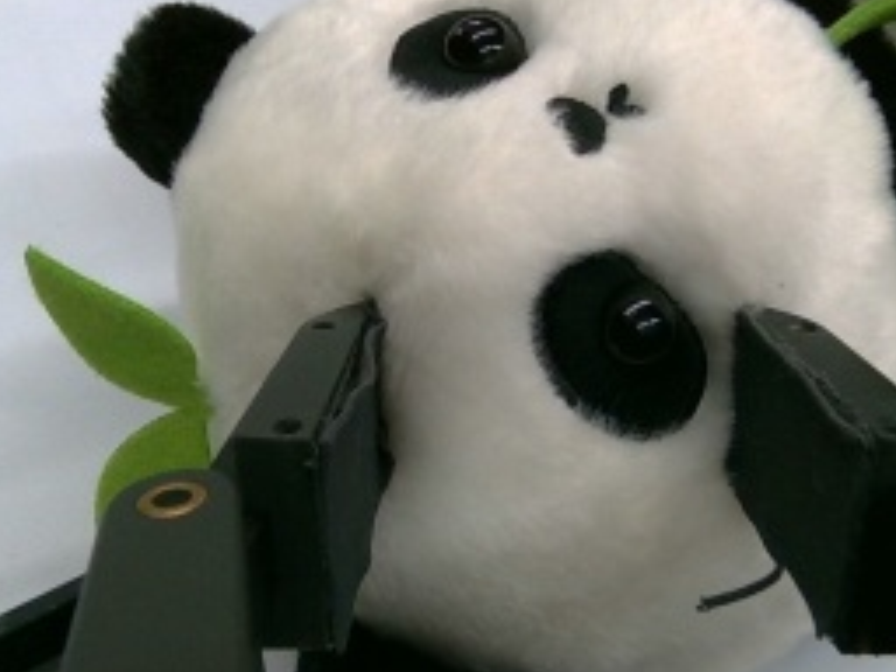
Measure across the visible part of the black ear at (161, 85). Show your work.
Real span: about 2.8 cm
Edges: (125, 153), (204, 9)
Span in pixels = sqrt((204 - 125)^2 + (153 - 9)^2) = 164 px
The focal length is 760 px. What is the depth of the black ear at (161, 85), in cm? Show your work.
Distance = focal length * real span / span in pixels = 760 * 2.8 / 164 = 13.0 cm
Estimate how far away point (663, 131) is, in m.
0.09
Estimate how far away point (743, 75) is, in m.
0.09
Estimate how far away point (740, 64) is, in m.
0.09
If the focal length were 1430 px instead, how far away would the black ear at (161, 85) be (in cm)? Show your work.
Distance = focal length * real span / span in pixels = 1430 * 2.8 / 164 = 24.4 cm
